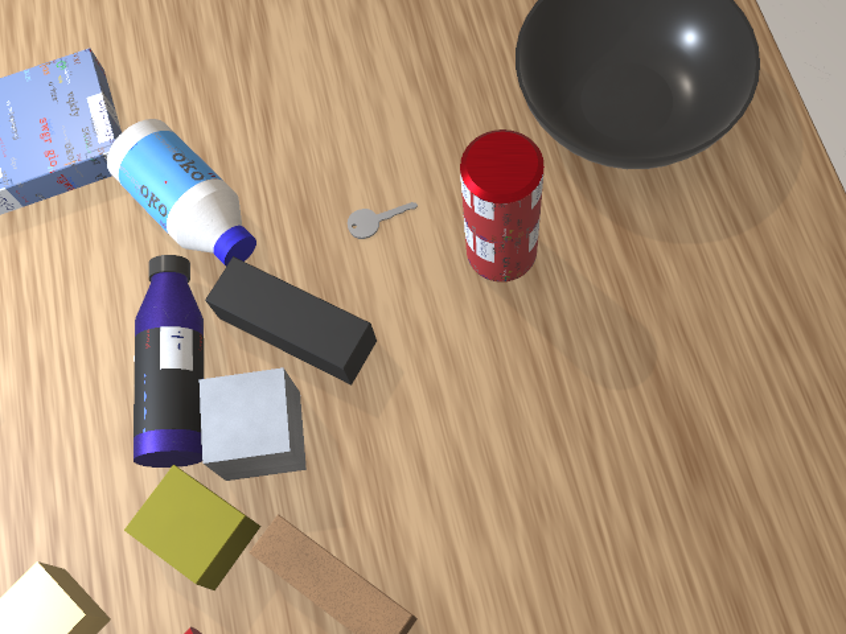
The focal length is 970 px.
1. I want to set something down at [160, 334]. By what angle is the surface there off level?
3 deg.
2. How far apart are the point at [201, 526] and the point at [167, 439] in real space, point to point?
64 mm.
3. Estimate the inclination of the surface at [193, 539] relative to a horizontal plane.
0 deg.
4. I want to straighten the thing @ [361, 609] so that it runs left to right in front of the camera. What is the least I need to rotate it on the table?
36 deg.
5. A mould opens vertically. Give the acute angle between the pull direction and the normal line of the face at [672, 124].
11 deg.
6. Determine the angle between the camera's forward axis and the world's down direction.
21 deg.
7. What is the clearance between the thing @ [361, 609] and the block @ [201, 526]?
14 mm.
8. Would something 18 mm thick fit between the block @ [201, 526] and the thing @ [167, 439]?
No.
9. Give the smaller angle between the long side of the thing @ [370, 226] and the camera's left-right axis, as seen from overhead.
11 deg.
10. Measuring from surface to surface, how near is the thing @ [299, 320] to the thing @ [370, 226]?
66 mm.
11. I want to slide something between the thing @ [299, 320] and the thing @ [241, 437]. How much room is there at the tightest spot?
21 mm.
